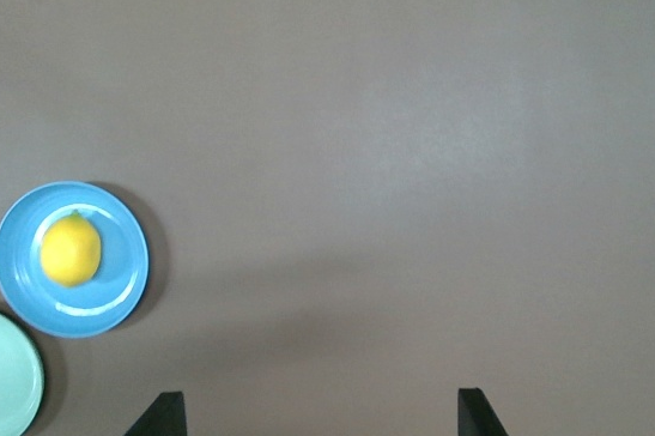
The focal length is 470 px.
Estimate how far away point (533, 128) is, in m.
0.570
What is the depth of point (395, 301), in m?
0.593
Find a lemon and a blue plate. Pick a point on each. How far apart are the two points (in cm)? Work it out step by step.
Lemon: at (70, 249), depth ≈ 54.1 cm
Blue plate: at (85, 309), depth ≈ 59.6 cm
Gap across the image ≈ 8.2 cm
Depth gap = 59.6 − 54.1 = 5.5 cm
Distance = √(gap across the image² + depth gap²) = √(8.2² + 5.5²) = 9.9 cm
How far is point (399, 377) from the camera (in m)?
0.601
